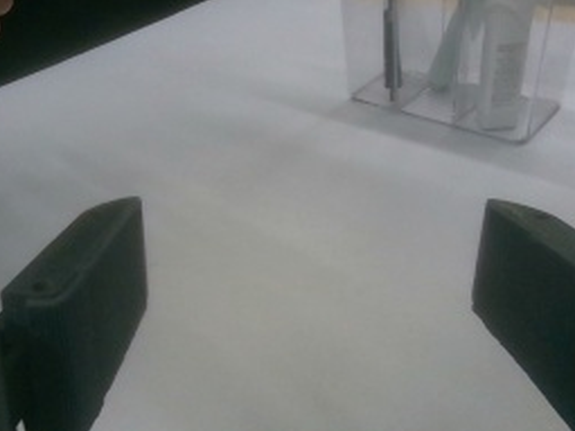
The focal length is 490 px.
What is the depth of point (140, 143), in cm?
35.3
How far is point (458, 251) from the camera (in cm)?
22.5
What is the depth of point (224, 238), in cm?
25.8
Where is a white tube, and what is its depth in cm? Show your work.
Position in the image: (510, 1)
Edge pixels: (483, 42), (525, 46)
Size in the image = sqrt((525 - 483)^2 + (46 - 42)^2) = 42 px
Physical size ≈ 2.1 cm
Distance from the camera = focal length * physical size / size in the image = 490 * 2.1 / 42 = 24.5 cm
